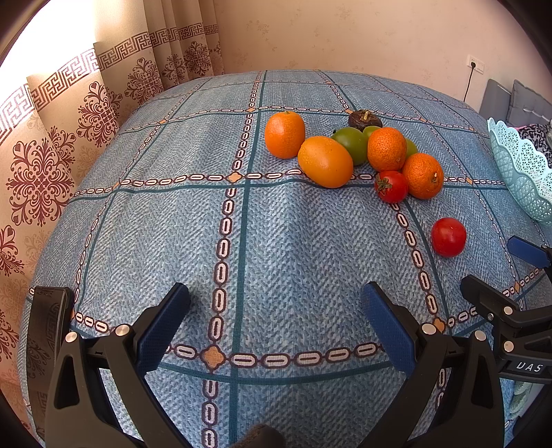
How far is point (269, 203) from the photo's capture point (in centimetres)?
14.5

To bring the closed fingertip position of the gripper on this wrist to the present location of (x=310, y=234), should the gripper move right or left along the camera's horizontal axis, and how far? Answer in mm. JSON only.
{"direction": "right", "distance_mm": 23}

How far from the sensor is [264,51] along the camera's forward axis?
79.0cm

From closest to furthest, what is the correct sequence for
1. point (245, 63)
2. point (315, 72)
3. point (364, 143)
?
point (364, 143)
point (315, 72)
point (245, 63)

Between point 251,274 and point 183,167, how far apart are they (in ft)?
0.390

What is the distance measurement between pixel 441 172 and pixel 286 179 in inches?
5.00

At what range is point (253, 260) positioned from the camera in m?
0.121

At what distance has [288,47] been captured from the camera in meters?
0.768

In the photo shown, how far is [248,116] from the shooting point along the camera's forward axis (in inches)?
8.98

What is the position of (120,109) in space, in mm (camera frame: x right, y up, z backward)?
(-390, 298, -373)

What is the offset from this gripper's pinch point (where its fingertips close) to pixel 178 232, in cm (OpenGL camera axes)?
(-6.5, 3.1, -0.4)

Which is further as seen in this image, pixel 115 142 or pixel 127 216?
pixel 115 142

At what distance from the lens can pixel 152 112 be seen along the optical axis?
0.274 meters

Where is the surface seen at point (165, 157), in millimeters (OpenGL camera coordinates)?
(-109, 70, -186)

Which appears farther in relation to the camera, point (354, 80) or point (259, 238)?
point (354, 80)

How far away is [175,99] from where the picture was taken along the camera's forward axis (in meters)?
0.301

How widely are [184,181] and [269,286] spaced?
111 mm

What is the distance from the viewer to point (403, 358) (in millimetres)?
57

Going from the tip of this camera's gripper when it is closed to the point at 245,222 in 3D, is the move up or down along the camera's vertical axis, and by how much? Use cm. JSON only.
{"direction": "up", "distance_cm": 3.8}

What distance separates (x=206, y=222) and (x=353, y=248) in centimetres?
9.7

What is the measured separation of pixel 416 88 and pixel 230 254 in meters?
0.550

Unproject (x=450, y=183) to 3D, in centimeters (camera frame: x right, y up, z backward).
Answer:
(17.9, 4.4, -15.6)

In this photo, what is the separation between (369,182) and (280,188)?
7.4cm

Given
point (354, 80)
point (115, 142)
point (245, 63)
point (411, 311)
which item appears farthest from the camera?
point (245, 63)

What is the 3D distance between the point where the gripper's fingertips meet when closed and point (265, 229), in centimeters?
3.3

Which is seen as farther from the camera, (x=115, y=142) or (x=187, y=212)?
(x=115, y=142)

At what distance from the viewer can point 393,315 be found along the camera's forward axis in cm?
7.2
